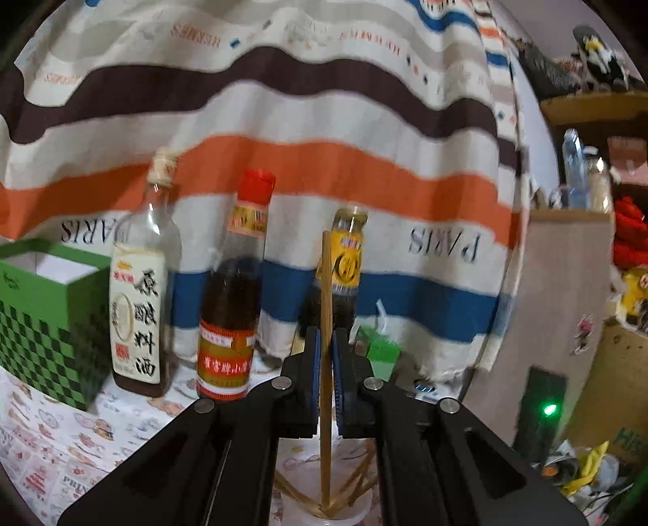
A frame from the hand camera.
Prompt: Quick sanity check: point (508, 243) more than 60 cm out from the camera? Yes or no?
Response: No

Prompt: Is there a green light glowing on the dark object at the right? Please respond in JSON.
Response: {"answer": "yes"}

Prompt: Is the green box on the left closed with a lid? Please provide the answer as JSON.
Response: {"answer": "no"}

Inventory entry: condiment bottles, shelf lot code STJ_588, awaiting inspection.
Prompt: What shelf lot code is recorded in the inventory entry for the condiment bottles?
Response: The recorded shelf lot code is STJ_588.

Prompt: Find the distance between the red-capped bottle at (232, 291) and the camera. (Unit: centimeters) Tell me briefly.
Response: The depth at the red-capped bottle at (232, 291) is 23 cm.

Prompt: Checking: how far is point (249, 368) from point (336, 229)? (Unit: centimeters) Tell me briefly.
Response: Point (249, 368) and point (336, 229) sit about 18 cm from each other.

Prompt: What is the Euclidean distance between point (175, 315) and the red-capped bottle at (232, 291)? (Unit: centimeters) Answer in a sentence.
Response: Point (175, 315) and the red-capped bottle at (232, 291) sit about 8 cm from each other.

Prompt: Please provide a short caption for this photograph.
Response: Gripper before bottles and a striped curtain

